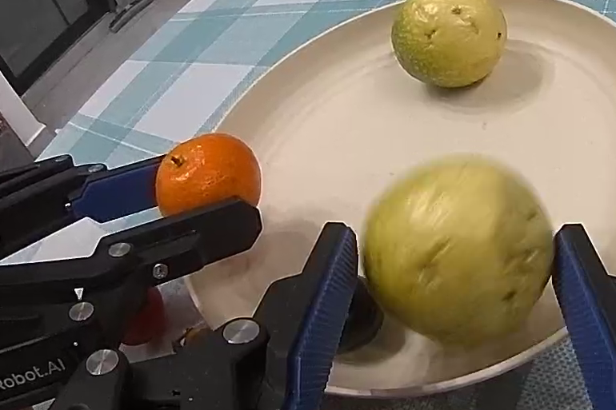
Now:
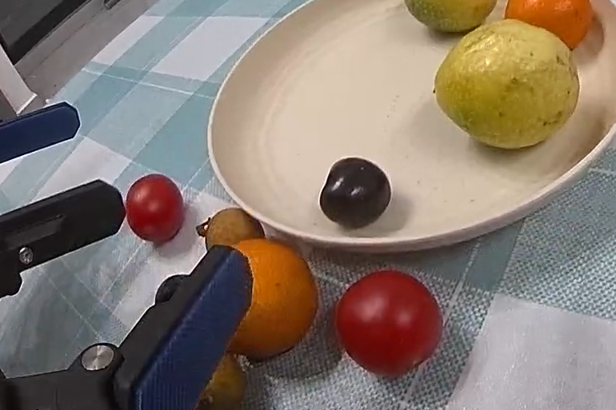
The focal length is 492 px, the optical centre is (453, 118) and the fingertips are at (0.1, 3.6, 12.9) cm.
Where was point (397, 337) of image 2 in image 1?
out of view
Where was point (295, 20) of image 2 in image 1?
[278, 75]
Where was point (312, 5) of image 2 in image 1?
[295, 58]
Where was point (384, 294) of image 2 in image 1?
out of view
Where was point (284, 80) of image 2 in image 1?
[266, 151]
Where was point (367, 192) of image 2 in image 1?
[357, 316]
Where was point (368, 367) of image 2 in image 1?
out of view
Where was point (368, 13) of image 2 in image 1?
[356, 65]
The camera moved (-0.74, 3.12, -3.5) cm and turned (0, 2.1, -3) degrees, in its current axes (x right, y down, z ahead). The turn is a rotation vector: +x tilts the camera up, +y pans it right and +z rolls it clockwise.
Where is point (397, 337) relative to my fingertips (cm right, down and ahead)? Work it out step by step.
In image 1: out of view, so can't triangulate
Depth ≈ 12.3 cm
Right of the camera ≈ -1.5 cm
Down from the camera ≈ 5.9 cm
Offset = (right, down, depth) - fingertips = (-1.5, 5.9, 12.3) - (0.1, 3.6, 12.9) = (-1.6, 2.3, -0.6) cm
If I closed now, would that point be between the fingertips? no
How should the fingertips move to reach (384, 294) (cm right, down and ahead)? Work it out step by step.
In image 1: out of view, so can't triangulate
Depth ≈ 13.1 cm
Right of the camera ≈ -1.9 cm
Down from the camera ≈ 5.0 cm
Offset = (right, down, depth) - fingertips = (-1.9, 5.0, 13.1) - (0.1, 3.6, 12.9) = (-2.0, 1.4, 0.2) cm
If I closed now, would that point be between the fingertips? maybe
